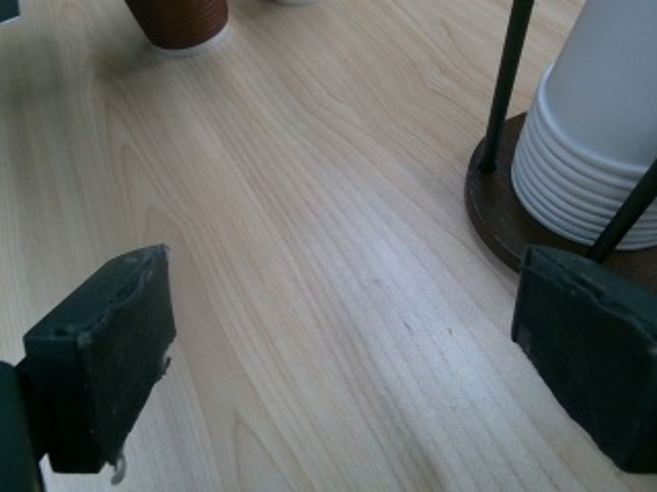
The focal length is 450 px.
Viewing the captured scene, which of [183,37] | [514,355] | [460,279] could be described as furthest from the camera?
[183,37]

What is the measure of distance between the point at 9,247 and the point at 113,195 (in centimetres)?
6.3

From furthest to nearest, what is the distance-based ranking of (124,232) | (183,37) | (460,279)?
1. (183,37)
2. (124,232)
3. (460,279)

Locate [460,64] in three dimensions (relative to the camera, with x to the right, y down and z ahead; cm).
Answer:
(8.2, -11.2, 27.9)

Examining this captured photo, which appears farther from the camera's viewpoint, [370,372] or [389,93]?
[389,93]

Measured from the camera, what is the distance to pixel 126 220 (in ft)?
0.79

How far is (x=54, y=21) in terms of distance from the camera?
0.37 meters

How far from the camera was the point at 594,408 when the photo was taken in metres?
0.08

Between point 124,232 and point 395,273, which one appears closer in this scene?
point 395,273

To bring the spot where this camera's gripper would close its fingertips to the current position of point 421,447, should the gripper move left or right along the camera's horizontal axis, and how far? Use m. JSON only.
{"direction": "right", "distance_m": 0.031}

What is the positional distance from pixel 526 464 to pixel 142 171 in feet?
0.79

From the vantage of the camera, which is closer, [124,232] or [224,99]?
[124,232]

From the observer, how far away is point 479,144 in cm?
22.6

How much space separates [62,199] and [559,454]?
0.905 feet

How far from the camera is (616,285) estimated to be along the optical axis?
0.259 ft

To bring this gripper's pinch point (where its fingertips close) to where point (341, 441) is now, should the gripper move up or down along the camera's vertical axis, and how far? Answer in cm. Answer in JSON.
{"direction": "down", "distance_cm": 6.8}

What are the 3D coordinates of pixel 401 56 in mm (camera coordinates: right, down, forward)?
(47, -123, 290)

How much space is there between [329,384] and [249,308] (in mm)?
51

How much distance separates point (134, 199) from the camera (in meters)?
0.25

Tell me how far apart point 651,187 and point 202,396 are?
0.18 m

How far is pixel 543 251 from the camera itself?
9.4cm

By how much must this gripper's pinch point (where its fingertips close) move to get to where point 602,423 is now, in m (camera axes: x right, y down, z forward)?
(0.042, 0.023, -0.037)

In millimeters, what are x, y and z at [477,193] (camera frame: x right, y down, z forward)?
(70, -25, 213)

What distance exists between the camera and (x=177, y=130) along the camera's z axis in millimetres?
276

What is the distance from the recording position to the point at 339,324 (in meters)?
0.20

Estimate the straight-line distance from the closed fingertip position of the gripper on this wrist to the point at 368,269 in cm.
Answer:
9.8

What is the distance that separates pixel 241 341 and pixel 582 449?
0.14 m
